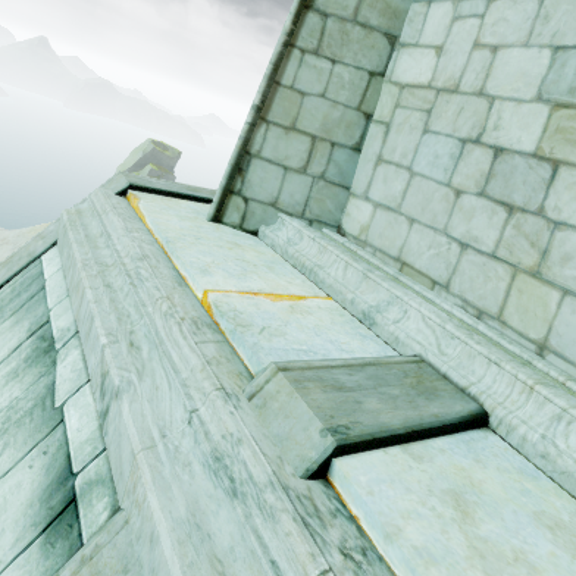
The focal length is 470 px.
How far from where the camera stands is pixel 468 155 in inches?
125

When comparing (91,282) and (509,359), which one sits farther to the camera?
(91,282)

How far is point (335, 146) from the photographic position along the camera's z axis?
4235 mm

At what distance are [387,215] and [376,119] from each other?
0.92 m

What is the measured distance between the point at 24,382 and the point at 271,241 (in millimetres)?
2108

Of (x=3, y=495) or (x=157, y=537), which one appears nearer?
(x=157, y=537)

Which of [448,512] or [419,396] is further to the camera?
[419,396]

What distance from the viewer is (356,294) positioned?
3399mm

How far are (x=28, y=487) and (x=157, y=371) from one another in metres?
0.87

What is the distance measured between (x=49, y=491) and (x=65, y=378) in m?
0.75

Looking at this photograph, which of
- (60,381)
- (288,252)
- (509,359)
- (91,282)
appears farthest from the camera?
(288,252)

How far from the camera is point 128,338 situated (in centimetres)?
292

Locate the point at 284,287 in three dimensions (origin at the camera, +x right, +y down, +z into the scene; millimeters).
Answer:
(-10, -25, 3541)

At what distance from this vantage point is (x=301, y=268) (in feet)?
13.0

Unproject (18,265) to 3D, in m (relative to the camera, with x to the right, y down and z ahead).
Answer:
(-2.59, -0.27, 4.99)

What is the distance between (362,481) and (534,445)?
3.14ft

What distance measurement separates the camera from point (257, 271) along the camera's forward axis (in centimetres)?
372

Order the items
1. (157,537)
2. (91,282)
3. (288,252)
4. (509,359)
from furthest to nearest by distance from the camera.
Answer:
(288,252) → (91,282) → (509,359) → (157,537)

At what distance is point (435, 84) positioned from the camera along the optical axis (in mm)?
3461

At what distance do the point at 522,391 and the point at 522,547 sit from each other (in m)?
0.84

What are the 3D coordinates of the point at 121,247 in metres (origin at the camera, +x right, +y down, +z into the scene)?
(-1.26, -0.34, 3.83)

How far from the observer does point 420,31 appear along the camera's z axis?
363 cm

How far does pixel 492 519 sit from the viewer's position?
1801mm
